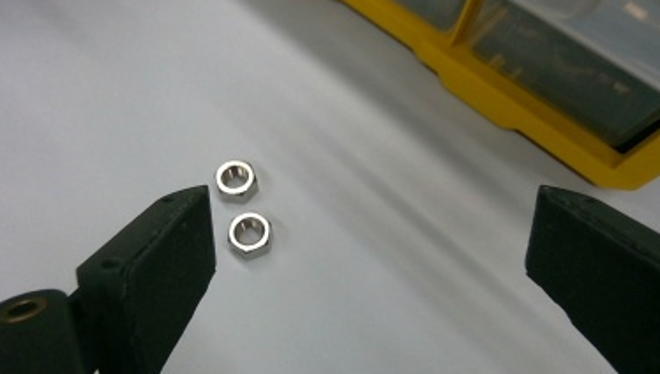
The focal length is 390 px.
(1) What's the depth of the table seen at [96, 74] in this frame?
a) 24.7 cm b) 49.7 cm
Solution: a
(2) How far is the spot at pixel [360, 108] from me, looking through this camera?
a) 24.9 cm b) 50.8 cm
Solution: a
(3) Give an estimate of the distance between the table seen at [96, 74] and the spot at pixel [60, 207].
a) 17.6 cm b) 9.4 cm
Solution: b
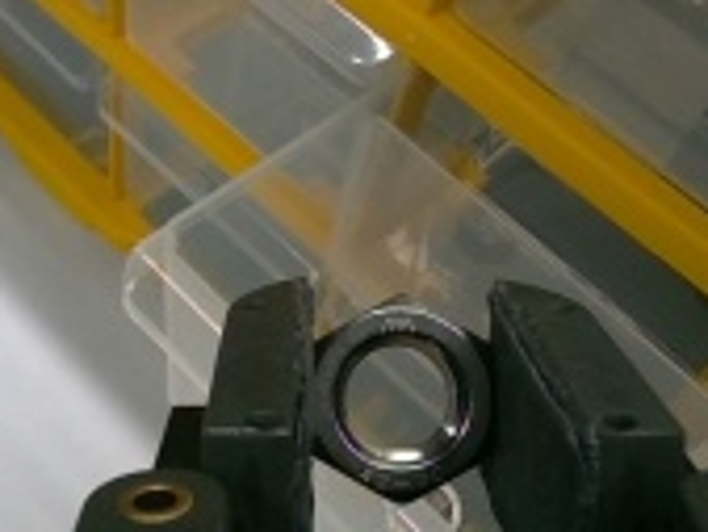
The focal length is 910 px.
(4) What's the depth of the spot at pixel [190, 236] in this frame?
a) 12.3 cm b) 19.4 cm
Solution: b
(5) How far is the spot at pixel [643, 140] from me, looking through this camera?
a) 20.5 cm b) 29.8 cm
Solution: a
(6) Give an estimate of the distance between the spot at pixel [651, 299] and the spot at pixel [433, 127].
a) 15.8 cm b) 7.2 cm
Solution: b
